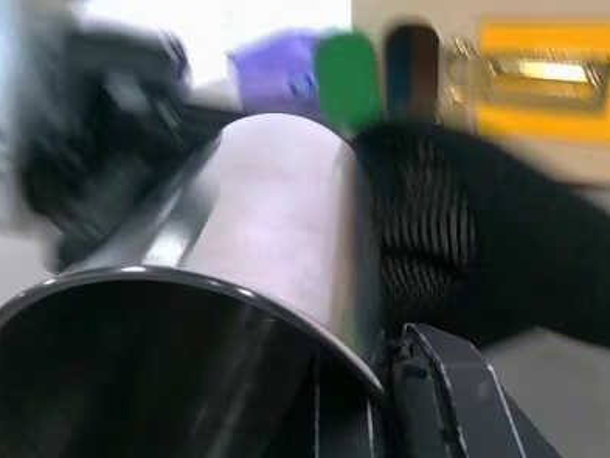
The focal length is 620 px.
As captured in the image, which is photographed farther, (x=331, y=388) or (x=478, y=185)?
(x=478, y=185)

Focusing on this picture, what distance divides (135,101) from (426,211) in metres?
0.08

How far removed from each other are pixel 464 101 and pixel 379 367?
37.1cm

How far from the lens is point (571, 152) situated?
39.2 centimetres

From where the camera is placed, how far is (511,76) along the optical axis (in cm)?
39.2

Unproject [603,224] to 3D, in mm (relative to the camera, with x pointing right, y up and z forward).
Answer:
(79, 1, 161)

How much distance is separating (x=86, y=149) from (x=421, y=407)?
12.4 cm

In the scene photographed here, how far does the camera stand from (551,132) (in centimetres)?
39.3

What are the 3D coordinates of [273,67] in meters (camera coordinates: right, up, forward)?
(-0.027, 0.140, 0.549)

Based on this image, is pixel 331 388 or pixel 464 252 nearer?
pixel 331 388

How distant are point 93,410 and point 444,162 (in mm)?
105

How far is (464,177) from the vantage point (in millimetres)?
162

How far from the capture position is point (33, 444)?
85mm

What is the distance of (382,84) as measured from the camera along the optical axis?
441 millimetres

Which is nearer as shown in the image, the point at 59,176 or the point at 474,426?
the point at 474,426

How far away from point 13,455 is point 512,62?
37.5cm

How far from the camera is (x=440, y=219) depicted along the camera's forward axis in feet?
0.55

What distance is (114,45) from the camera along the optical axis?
0.17 metres

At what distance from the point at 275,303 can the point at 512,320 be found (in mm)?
125

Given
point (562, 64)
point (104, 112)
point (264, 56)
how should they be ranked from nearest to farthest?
1. point (104, 112)
2. point (562, 64)
3. point (264, 56)

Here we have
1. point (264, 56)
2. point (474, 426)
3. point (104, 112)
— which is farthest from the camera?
point (264, 56)

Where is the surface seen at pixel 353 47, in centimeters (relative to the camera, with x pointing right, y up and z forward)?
(3.3, 12.4, 43.3)

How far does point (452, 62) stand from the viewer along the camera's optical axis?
41.0 centimetres
